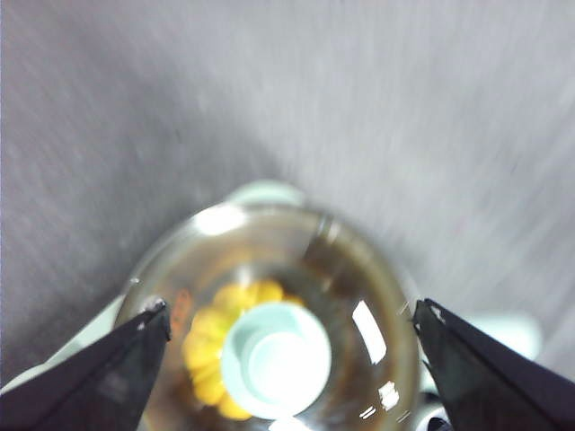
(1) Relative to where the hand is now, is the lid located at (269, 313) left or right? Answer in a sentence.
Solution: From the hand's current position, the lid located at (269, 313) is to the left.
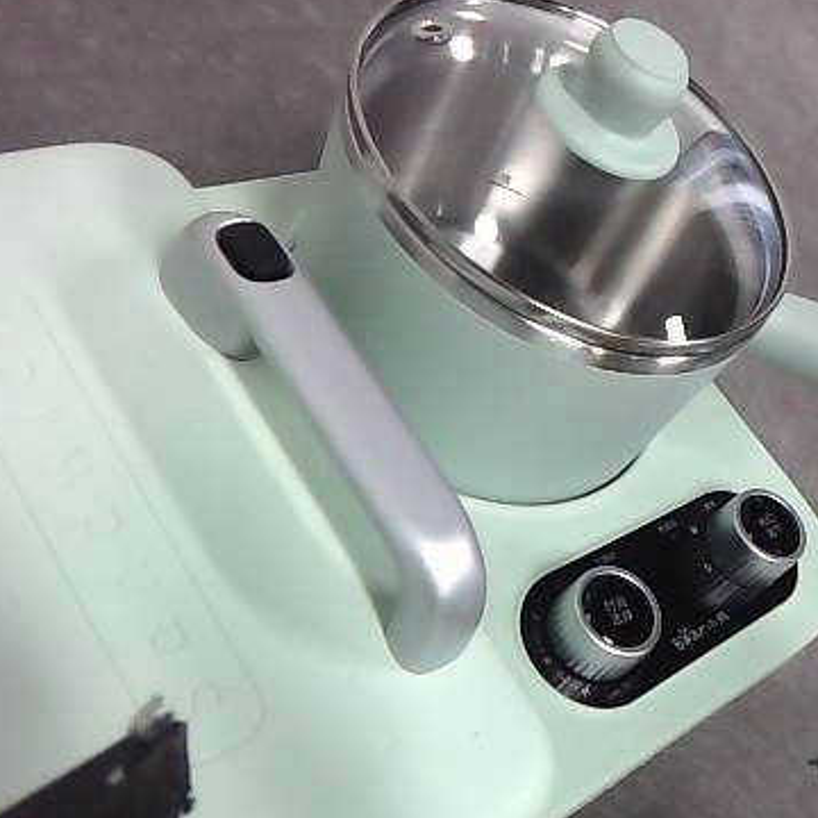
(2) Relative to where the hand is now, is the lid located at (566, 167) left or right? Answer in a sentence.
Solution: From the hand's current position, the lid located at (566, 167) is to the right.
